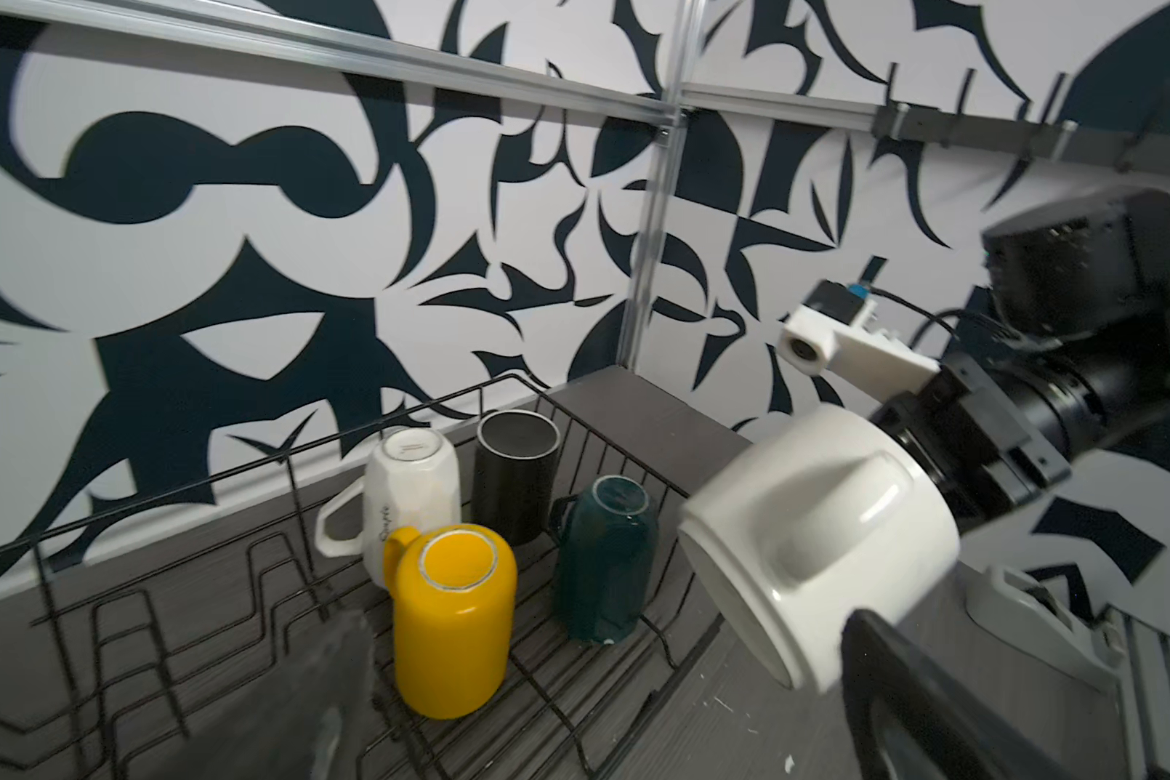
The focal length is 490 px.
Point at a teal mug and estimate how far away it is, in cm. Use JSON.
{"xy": [607, 557], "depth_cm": 37.2}
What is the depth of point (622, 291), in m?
0.912
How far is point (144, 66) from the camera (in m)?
0.366
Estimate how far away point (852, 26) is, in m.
0.625
